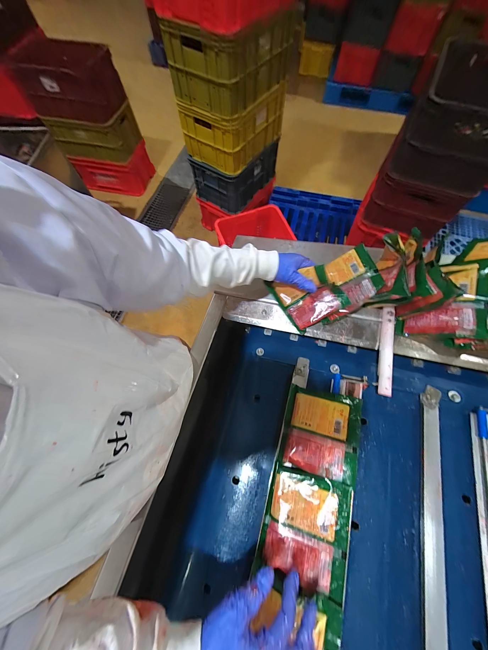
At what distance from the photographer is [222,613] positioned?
0.851ft

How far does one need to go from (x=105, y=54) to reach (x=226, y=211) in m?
1.30

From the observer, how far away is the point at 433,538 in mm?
351

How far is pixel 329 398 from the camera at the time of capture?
0.44 meters

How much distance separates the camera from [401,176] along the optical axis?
36.72 inches

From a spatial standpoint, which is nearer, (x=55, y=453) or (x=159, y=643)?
(x=55, y=453)

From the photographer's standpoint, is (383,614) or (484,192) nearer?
(383,614)

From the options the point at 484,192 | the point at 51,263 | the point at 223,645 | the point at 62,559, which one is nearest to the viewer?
the point at 51,263

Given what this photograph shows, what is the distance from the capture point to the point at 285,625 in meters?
0.26

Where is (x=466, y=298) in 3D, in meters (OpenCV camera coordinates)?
(0.408, -0.048, 0.415)

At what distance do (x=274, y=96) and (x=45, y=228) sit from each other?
4.762ft

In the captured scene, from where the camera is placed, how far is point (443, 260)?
0.52 m

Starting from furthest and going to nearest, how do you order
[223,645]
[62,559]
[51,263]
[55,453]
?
[223,645]
[62,559]
[51,263]
[55,453]

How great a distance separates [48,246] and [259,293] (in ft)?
1.50

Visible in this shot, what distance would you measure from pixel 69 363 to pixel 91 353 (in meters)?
0.02

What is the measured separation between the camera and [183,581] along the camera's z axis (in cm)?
41.4

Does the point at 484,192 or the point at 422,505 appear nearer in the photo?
the point at 422,505

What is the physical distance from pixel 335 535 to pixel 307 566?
0.06 m

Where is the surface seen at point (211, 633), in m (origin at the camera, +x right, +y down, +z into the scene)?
(-0.035, 0.338, 0.248)

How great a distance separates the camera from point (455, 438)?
39.9 centimetres

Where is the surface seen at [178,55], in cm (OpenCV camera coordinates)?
(-26.7, -109.6, 92.1)

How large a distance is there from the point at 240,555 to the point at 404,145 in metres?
1.33

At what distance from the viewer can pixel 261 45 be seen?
3.140ft
